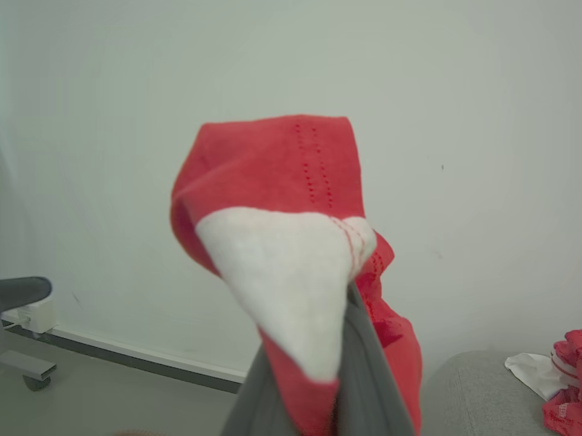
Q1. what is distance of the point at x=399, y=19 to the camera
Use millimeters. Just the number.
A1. 466

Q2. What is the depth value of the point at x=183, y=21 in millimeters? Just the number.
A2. 587

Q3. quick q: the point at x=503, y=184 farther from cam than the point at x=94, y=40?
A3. nope

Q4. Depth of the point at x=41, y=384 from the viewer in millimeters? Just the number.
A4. 753

